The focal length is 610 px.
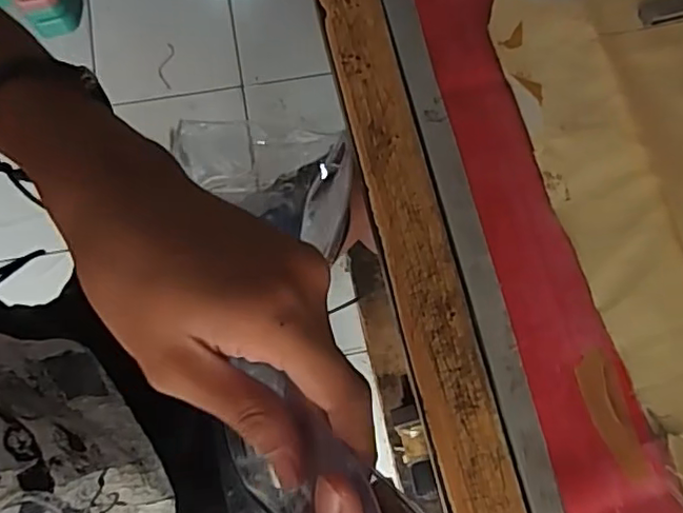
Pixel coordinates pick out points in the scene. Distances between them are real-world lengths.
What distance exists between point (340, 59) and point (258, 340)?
0.643ft

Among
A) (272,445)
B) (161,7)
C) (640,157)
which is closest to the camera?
(272,445)

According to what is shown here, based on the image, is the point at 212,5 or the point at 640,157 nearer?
the point at 640,157

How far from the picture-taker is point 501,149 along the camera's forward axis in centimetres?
31.6

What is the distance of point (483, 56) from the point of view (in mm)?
325

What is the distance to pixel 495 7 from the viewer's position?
32.6cm

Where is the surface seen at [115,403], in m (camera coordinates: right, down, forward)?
(-0.142, 0.094, 0.404)

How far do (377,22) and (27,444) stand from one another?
10.81 inches

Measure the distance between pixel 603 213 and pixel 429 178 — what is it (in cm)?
9.0

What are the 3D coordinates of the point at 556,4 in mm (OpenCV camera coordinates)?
(119, -139, 331)

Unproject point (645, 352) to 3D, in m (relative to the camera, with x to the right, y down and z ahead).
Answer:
(0.145, 0.046, 0.280)

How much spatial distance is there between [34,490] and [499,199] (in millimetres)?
258

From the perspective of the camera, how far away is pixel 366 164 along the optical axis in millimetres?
318

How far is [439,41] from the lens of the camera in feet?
1.094

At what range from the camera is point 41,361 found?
1.235ft

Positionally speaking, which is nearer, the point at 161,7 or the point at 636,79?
the point at 636,79

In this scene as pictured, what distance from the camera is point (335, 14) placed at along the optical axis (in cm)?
34.0

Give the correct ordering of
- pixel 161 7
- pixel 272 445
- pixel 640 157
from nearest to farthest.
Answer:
pixel 272 445 < pixel 640 157 < pixel 161 7

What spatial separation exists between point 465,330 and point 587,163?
10.7 centimetres

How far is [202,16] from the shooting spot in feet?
4.805

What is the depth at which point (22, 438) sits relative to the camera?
0.974ft

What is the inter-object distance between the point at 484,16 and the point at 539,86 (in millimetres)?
50

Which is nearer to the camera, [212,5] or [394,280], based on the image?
[394,280]
